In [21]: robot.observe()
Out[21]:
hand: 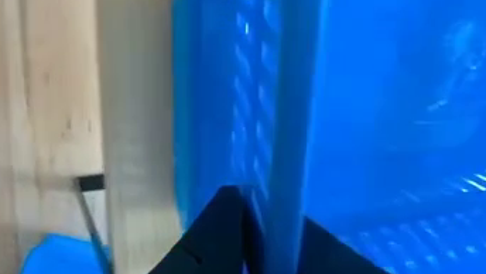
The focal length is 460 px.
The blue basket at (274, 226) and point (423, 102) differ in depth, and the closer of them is the blue basket at (274, 226).
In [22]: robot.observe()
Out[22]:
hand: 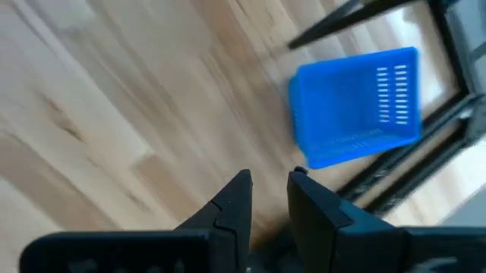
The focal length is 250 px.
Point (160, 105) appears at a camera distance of 275 mm.
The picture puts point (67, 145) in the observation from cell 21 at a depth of 302 mm.
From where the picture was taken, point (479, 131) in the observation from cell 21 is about 204 mm away.
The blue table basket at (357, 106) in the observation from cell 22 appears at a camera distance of 340 mm.
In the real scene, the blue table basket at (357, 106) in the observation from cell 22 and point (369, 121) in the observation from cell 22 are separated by 29 mm, point to point.
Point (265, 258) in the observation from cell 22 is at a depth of 334 mm.
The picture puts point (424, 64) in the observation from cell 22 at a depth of 357 mm.
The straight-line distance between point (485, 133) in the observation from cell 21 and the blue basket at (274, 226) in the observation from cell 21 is 165 mm.
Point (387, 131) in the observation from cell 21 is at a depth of 187 mm.
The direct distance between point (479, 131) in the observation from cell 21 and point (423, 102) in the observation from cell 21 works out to 35 mm.
